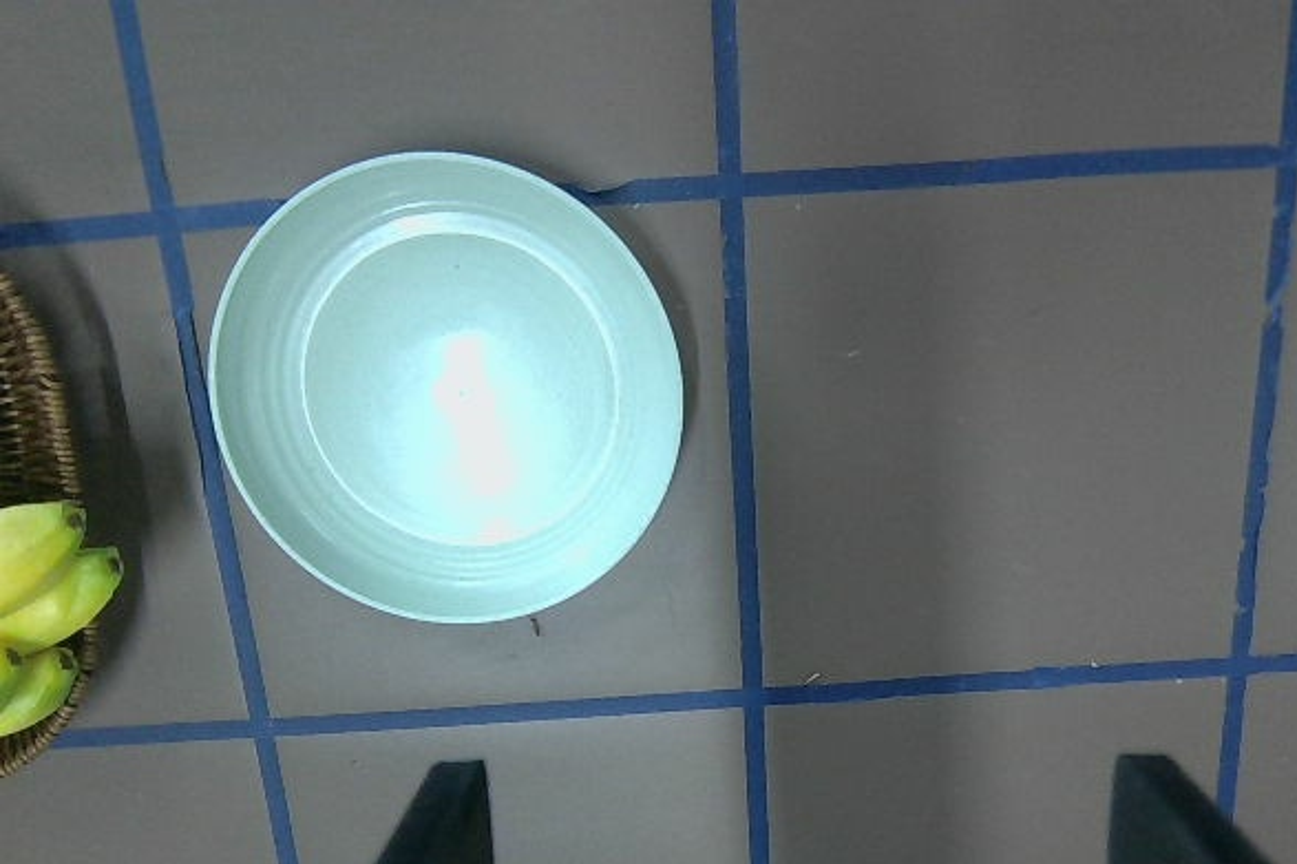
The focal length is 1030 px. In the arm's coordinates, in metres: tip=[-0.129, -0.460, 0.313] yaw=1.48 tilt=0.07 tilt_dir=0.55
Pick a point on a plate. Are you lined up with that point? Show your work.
Plate: pixel (445, 374)
Where the gripper would land: (734, 428)
Gap right in the image ≈ -0.125 m
Gap up in the image ≈ 0.027 m
Image right, in the arm's axes = (cos(yaw), sin(yaw)) = (cos(1.48), sin(1.48)) = (0.091, 0.996)
Image up, in the arm's axes = (-sin(yaw), cos(yaw)) = (-0.996, 0.091)
Move = gap right × image right + gap up × image up = -0.125 × (0.091, 0.996) + 0.027 × (-0.996, 0.091) = (-0.038, -0.122) m
New position = tip + move = (-0.129, -0.460) + (-0.038, -0.122) = (-0.167, -0.582) m
Distance to move = √((-0.038)² + (-0.122)²) = 0.128 m
Lined up (within 0.02 m)? 0.128 ≥ 0.02, so no
